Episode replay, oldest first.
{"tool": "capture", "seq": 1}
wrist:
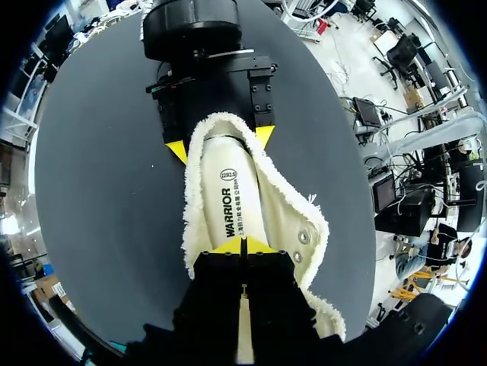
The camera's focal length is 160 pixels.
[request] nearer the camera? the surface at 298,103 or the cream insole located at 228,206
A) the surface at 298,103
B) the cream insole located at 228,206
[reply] B
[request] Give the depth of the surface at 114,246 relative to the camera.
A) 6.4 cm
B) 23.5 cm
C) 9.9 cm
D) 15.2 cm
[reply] D
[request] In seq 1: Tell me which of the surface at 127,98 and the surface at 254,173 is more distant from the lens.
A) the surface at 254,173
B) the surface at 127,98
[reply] B
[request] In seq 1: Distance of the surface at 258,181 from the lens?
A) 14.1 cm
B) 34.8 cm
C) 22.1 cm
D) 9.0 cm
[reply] A
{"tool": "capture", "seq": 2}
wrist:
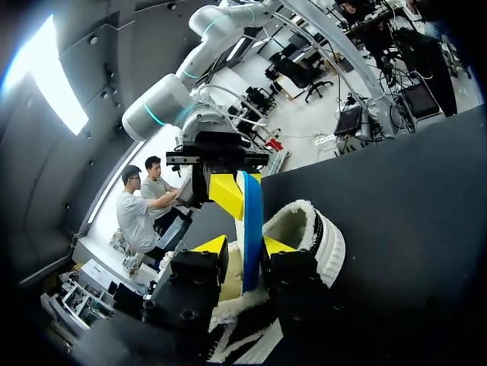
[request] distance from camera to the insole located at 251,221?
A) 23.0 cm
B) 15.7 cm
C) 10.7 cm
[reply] C
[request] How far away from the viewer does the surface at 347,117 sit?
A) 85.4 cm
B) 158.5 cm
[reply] A
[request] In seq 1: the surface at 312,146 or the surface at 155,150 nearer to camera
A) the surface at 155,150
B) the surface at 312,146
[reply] A
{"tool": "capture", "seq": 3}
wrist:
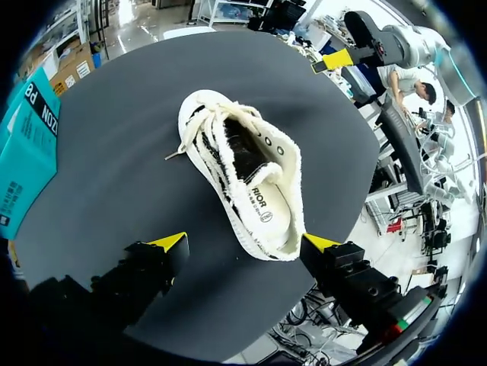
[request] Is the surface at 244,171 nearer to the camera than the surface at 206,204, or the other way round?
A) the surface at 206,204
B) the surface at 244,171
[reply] B
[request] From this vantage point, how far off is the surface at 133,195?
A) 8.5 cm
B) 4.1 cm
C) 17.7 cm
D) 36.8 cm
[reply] C
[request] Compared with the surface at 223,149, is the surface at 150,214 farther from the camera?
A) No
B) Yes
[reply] B
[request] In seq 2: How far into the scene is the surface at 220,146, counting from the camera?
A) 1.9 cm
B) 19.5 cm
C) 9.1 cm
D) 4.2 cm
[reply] B
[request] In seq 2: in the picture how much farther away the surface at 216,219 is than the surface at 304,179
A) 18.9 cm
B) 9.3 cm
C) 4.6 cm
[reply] A
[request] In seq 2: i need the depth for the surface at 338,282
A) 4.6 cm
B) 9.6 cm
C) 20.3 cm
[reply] B
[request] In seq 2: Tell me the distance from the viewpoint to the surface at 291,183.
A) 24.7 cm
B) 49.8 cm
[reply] A
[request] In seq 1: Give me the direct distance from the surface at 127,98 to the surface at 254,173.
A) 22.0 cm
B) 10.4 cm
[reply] A
